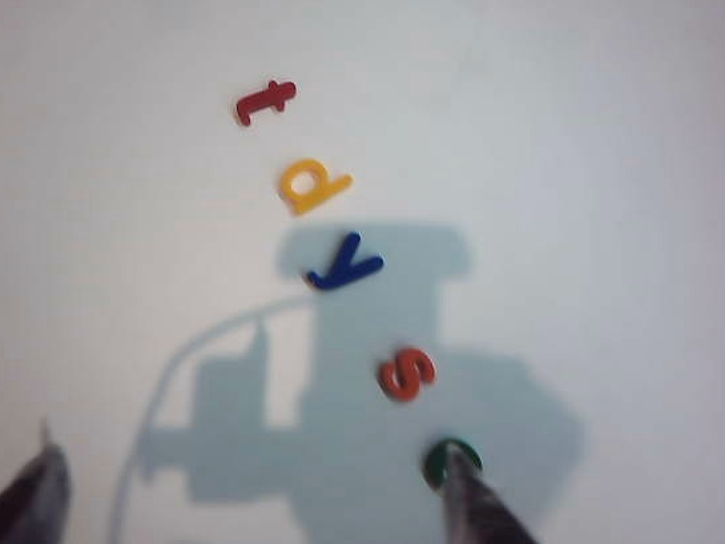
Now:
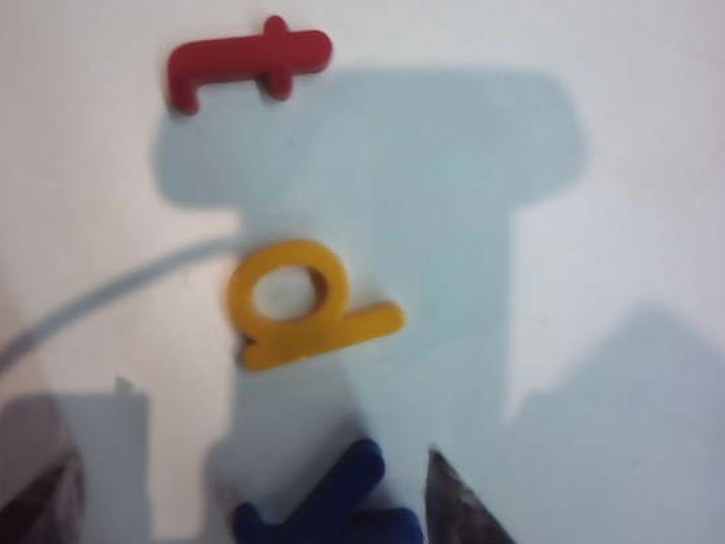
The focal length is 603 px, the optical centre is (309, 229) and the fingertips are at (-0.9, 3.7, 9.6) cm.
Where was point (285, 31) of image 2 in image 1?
[276, 85]
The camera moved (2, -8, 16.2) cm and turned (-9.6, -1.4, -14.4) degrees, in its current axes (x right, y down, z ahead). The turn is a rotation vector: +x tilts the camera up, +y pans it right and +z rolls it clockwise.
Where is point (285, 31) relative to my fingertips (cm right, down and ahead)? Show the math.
Match in image 1: (276, 85)
Lens distortion: small
Corrected for the turn = (276, 85) rotated by (9.6, 1.4, 14.4) degrees = (341, -28)
Parallax in y = -28 - 31 = -59 px
Pixels from centre = -28 - 229 = -257 px
Depth = (focal length * move down - pixels from centre * move ahead) / parallax = (603 * (-8) - (-257) * 16.2) / (-59) = (-4824 - (-4163.4)) / (-59) = -660.6 / (-59) = 11.2 cm
Right of the camera = (x - centre x) * depth / focal length = (285 - 309) * 11.2 / 603 = -0.4 cm
Down from the camera = (y - centre y) * depth / focal length = (31 - 229) * 11.2 / 603 = -3.7 cm
Offset = (right, down, depth) - fingertips = (-0.4, -3.7, 11.2) - (-0.9, 3.7, 9.6) = (0.5, -7.4, 1.6) cm
Between the fingers? no
